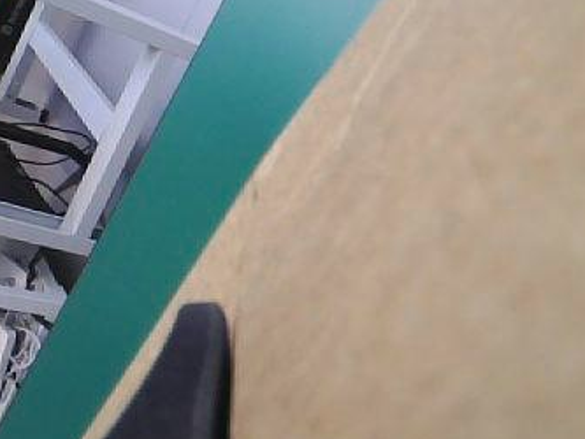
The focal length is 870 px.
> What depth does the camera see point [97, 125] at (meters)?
2.429 m
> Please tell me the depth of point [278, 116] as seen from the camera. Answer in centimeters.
46.0 cm
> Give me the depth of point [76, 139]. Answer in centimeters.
274.7 cm
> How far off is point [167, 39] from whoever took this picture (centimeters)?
219.0 cm
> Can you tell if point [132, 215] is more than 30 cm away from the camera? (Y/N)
Y
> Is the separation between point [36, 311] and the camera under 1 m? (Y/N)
N
